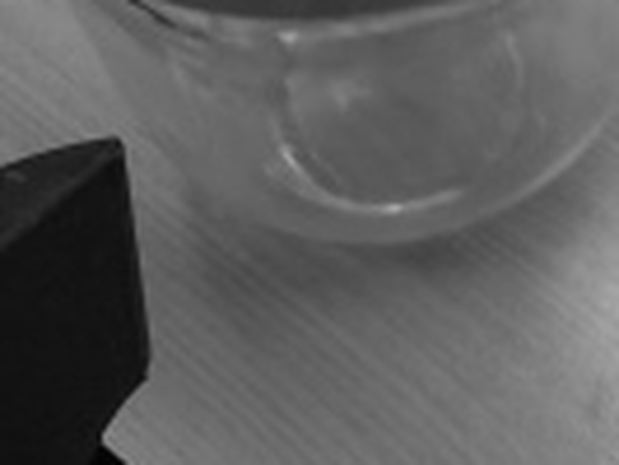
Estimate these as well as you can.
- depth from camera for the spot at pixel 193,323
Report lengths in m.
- 0.164 m.
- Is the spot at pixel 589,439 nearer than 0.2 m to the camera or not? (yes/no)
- Yes.
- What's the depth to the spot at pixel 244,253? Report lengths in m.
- 0.167 m.
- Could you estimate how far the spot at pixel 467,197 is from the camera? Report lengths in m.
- 0.160 m.
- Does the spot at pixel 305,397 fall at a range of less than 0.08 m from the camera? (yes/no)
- No.
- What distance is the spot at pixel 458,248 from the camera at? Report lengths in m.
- 0.161 m.
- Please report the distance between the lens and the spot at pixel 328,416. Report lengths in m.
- 0.153 m.
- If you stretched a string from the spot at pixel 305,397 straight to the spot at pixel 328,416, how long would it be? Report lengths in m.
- 0.005 m.
